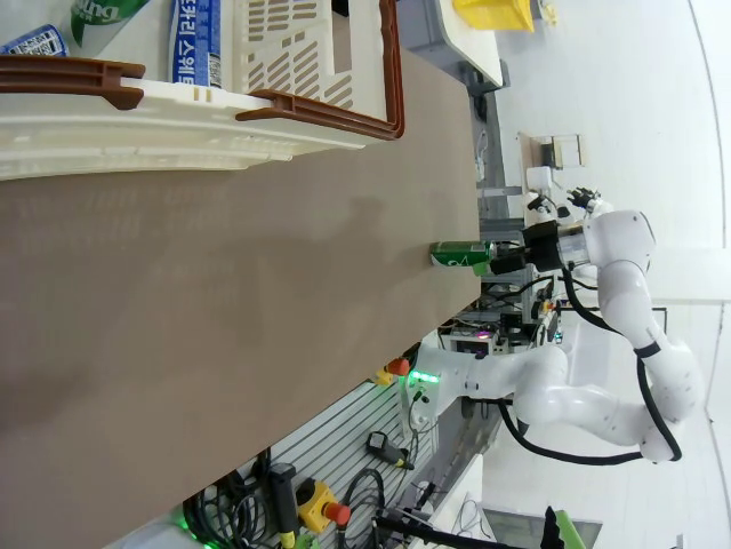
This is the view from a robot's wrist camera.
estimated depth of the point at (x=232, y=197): 0.32 m.
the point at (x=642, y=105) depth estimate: 1.99 m.
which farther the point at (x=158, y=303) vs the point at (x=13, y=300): The point at (x=158, y=303).
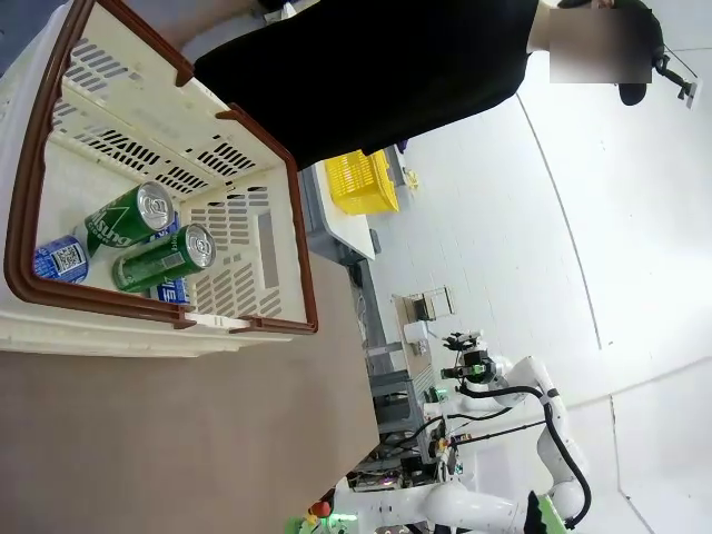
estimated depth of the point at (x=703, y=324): 2.66 m.
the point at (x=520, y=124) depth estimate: 3.57 m.
